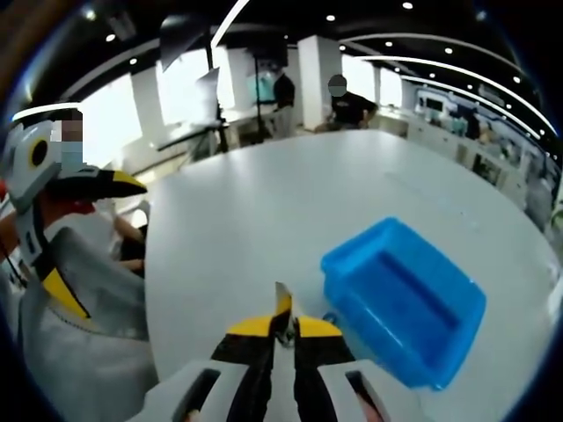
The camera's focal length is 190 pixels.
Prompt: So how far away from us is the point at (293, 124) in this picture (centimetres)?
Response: About 238.4 cm.

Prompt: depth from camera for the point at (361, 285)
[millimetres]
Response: About 197 mm.

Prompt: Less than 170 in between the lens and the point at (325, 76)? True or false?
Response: True.

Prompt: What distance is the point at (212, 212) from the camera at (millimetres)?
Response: About 340 mm.

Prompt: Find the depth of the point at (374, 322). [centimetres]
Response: About 12.6 cm.

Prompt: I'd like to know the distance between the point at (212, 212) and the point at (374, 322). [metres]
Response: About 0.319 m.

